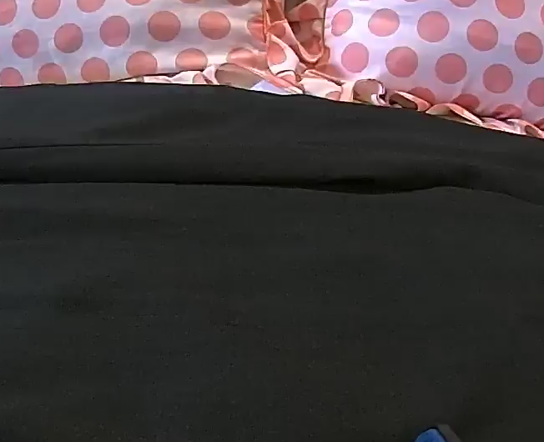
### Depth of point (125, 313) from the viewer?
Close to 0.143 m.

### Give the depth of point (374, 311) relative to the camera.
I'd say 0.153 m.

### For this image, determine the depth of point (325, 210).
About 0.214 m.

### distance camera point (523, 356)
The camera is 0.138 m from point (523, 356).

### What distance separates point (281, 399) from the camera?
About 0.118 m.

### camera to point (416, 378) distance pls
Approximately 0.128 m.

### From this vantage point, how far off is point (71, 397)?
0.113 m from the camera.

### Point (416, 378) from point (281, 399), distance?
About 0.038 m, straight-line.

